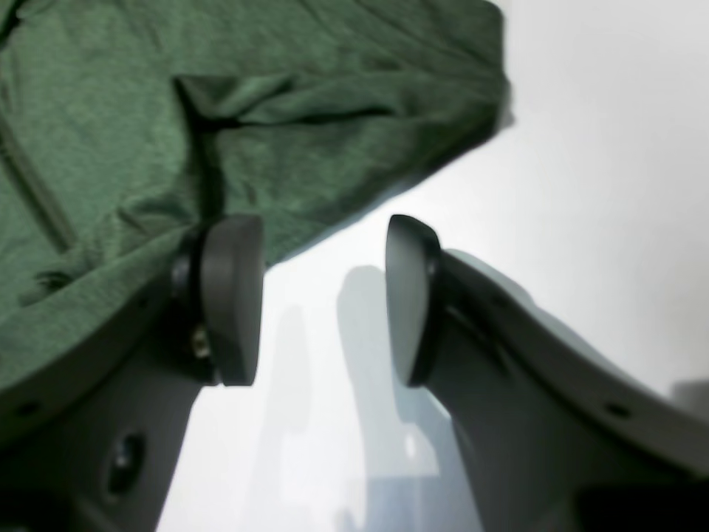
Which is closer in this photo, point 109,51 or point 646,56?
point 646,56

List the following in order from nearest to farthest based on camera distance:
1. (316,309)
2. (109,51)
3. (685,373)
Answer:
(685,373) < (316,309) < (109,51)

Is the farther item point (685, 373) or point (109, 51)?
point (109, 51)

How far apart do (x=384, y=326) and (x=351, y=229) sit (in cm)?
4.0

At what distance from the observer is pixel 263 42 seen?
19.2cm

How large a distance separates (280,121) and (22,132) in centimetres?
25.3

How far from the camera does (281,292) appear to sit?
0.555ft

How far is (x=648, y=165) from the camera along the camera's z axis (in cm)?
11.6

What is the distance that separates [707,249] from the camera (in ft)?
0.35

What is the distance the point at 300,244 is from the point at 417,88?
0.07m

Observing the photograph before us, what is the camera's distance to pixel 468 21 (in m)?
0.14

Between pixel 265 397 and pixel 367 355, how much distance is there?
5.1 centimetres

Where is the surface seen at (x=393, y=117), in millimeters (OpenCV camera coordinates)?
(14, -56, 153)

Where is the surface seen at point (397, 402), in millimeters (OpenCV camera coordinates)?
(15, 48, 142)

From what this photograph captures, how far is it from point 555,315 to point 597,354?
15mm

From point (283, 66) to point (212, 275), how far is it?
13.8 centimetres

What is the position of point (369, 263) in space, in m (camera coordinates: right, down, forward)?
(0.006, -0.001, 0.153)

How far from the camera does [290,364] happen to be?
0.536 ft

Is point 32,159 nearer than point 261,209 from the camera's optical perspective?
No

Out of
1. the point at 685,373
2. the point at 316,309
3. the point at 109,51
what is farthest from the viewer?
the point at 109,51

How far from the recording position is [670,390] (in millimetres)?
109

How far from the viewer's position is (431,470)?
0.13m

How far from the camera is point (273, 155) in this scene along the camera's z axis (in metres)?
0.18
